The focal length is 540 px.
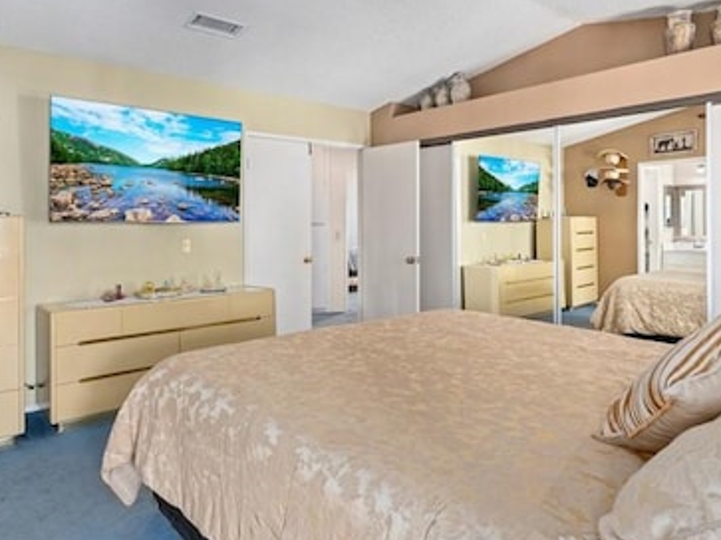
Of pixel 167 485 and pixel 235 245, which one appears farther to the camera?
pixel 235 245

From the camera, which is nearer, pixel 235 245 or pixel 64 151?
pixel 64 151

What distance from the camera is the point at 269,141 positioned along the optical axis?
4.74 meters

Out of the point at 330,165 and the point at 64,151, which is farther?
the point at 330,165

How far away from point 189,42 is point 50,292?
6.56 ft

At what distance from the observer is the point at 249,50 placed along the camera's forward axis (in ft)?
12.6

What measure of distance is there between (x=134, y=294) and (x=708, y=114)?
4.06 m

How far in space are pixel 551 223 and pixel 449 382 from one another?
2904 millimetres

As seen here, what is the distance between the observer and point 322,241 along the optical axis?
7.17 m

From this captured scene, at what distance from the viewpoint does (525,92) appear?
14.5ft

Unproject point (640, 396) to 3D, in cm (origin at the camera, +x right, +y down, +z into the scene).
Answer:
(62, 28, 132)

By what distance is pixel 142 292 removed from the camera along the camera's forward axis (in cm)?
384

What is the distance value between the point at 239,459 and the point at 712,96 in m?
3.65

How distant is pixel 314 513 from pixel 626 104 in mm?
3720

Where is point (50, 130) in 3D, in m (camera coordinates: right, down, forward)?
(-2.07, -0.93, 3.32)

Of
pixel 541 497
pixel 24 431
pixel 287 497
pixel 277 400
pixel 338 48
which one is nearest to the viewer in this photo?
pixel 541 497

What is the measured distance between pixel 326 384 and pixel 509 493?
2.56 ft

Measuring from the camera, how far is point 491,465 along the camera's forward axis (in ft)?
4.12

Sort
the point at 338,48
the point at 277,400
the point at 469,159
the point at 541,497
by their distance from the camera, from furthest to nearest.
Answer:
the point at 469,159, the point at 338,48, the point at 277,400, the point at 541,497

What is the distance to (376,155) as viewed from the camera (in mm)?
5408

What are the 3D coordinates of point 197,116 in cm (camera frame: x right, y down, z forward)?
(-129, -121, 402)

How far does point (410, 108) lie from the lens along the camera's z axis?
214 inches

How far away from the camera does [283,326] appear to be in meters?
5.05
